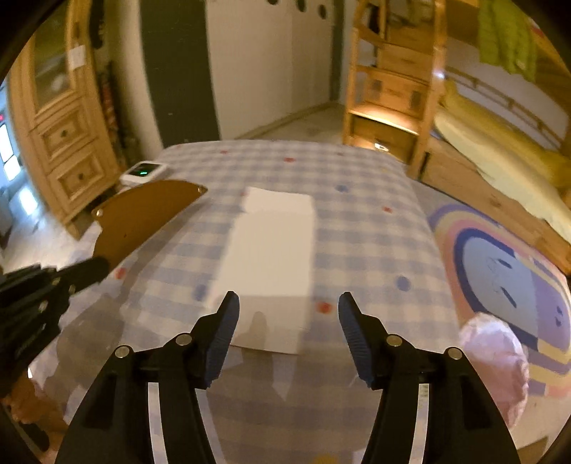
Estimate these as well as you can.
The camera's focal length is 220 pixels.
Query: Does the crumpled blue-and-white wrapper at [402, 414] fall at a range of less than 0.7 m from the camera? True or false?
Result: not in view
